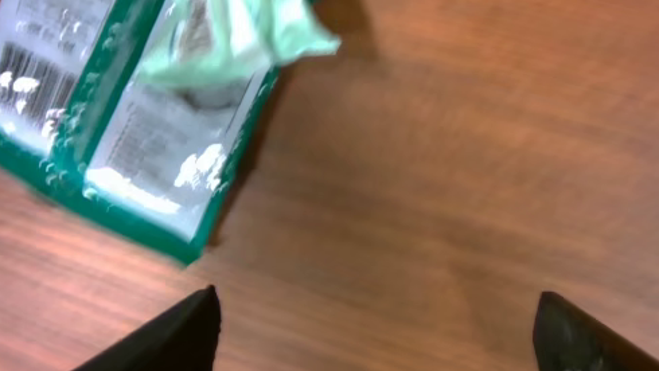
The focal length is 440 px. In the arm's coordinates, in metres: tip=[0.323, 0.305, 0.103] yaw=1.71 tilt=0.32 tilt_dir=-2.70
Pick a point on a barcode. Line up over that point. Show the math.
Barcode: pixel (28, 92)
Spot straight below the gripper: (401, 197)
Offset right in the image ≈ -0.176 m
Offset up in the image ≈ 0.049 m
Image right, in the arm's axes = (cos(yaw), sin(yaw)) = (cos(1.71), sin(1.71)) = (-0.139, 0.990)
Image up, in the arm's axes = (-sin(yaw), cos(yaw)) = (-0.990, -0.139)
Move = offset right * image right + offset up * image up = -0.176 * (-0.139, 0.990) + 0.049 * (-0.990, -0.139) = (-0.024, -0.181) m
Target = tip + move = (0.323, 0.305) + (-0.024, -0.181) = (0.299, 0.124) m
Length of the move = sqrt((-0.024)^2 + (-0.181)^2) = 0.183 m
Lined up before moving (within 0.02 m)? 0.183 >= 0.02, so no
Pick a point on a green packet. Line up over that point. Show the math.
Green packet: pixel (125, 147)
Spot straight below the gripper: (401, 197)
Offset right in the image ≈ -0.130 m
Offset up in the image ≈ 0.023 m
Image right, in the arm's axes = (cos(yaw), sin(yaw)) = (cos(1.71), sin(1.71)) = (-0.139, 0.990)
Image up, in the arm's axes = (-sin(yaw), cos(yaw)) = (-0.990, -0.139)
Move = offset right * image right + offset up * image up = -0.130 * (-0.139, 0.990) + 0.023 * (-0.990, -0.139) = (-0.005, -0.132) m
Target = tip + move = (0.323, 0.305) + (-0.005, -0.132) = (0.318, 0.173) m
Length of the move = sqrt((-0.005)^2 + (-0.132)^2) = 0.132 m
Lined up before moving (within 0.02 m)? 0.132 >= 0.02, so no
